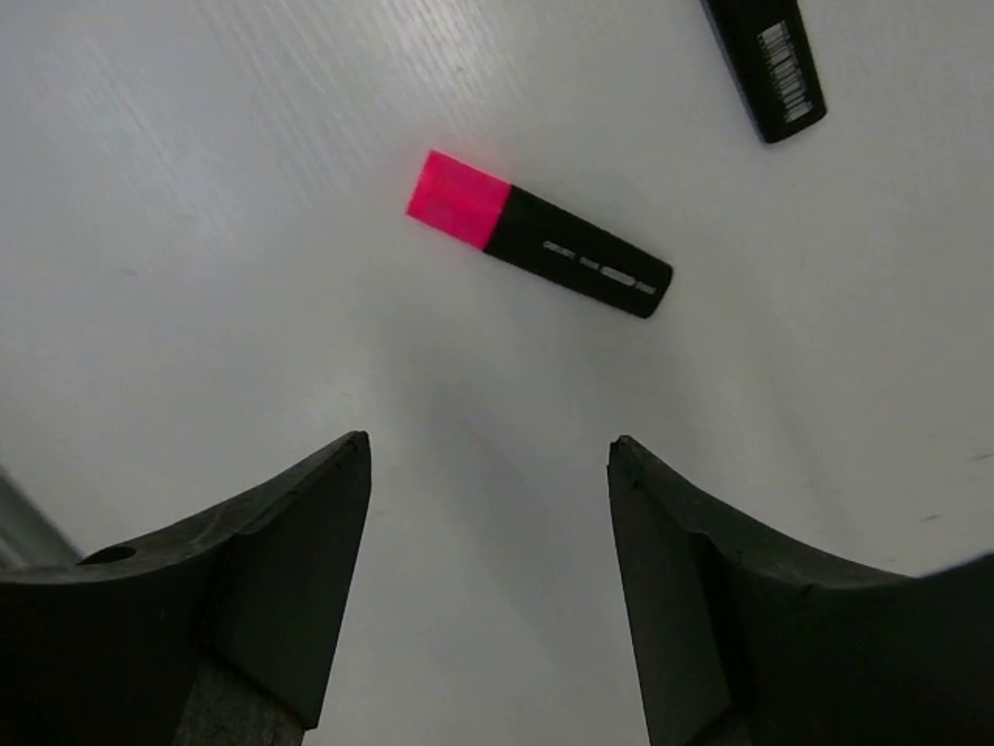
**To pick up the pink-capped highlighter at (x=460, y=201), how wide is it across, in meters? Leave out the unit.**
0.026

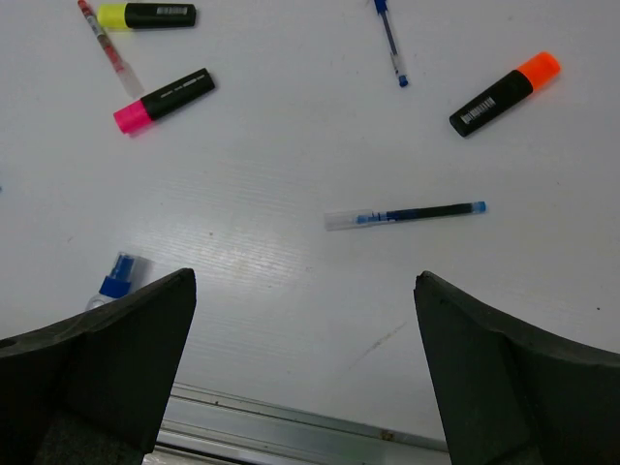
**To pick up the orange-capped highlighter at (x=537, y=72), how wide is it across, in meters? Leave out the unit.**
0.025

